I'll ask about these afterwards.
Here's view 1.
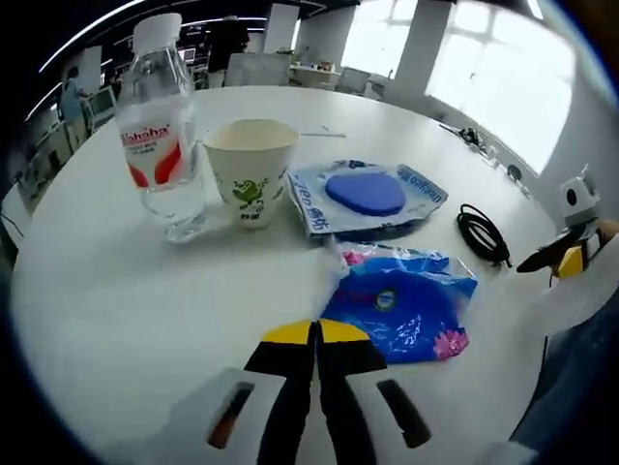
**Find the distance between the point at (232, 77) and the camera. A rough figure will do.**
~103 centimetres

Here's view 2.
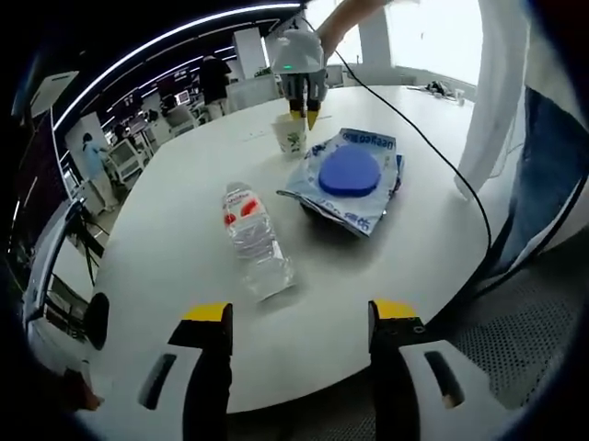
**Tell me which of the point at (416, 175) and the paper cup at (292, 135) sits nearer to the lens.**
the point at (416, 175)

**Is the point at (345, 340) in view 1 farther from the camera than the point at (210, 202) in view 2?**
no

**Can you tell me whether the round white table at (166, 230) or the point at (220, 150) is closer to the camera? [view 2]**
the round white table at (166, 230)

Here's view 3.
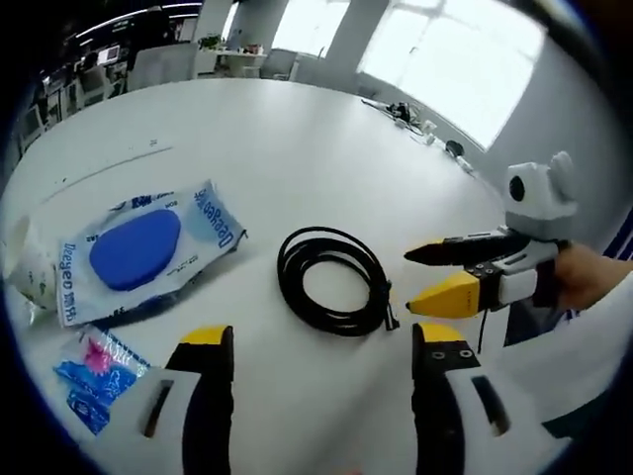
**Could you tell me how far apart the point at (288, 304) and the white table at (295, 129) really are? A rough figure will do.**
~37 centimetres

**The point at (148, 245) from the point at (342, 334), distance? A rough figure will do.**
~18 centimetres

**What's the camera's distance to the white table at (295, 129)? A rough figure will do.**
~40 centimetres

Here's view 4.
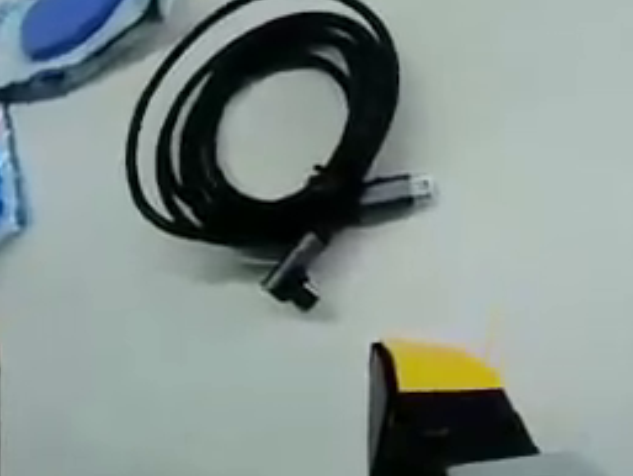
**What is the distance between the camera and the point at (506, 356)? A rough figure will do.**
~15 centimetres

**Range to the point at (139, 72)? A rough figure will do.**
~25 centimetres

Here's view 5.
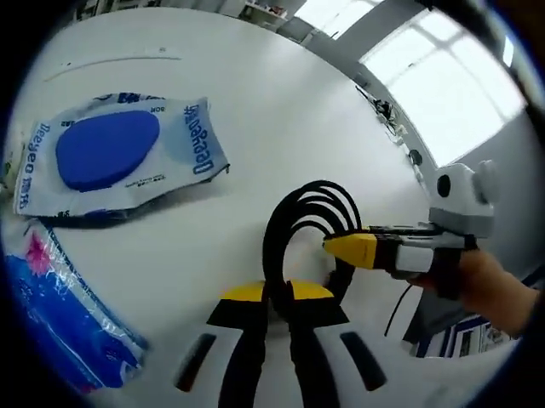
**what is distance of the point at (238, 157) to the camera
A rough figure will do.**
~17 centimetres

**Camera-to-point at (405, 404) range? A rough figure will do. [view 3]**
~13 centimetres

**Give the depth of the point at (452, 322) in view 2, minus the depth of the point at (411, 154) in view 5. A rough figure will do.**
-82 centimetres

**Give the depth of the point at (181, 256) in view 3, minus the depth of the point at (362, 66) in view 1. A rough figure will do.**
-258 centimetres

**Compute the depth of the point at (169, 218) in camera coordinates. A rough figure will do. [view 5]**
~11 centimetres

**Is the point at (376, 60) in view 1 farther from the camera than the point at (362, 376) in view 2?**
yes

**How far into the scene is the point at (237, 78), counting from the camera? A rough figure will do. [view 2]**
~422 centimetres

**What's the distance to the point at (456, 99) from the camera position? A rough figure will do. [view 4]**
~18 centimetres

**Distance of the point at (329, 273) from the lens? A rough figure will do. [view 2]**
~20 centimetres

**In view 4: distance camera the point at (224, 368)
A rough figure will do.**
~18 centimetres

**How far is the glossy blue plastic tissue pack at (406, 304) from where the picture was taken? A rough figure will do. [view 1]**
~13 centimetres

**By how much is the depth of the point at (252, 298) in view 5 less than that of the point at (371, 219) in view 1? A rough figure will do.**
12 centimetres

